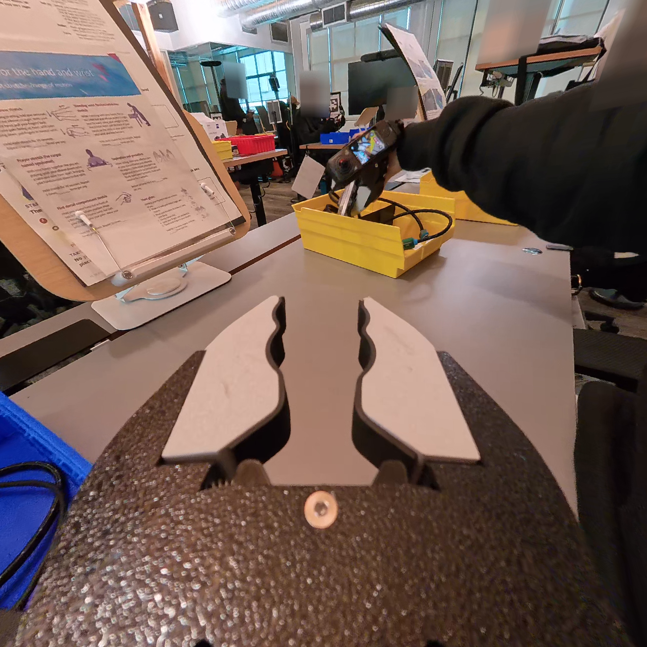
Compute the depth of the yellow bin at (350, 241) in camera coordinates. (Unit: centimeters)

54.9 centimeters.

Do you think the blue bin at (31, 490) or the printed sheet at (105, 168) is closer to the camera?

The blue bin.

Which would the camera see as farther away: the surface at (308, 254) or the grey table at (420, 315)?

The surface at (308, 254).

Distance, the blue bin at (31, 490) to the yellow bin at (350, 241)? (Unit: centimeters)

54.3 centimeters.

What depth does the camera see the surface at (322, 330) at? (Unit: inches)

16.4 inches.

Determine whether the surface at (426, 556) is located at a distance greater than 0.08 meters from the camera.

No.

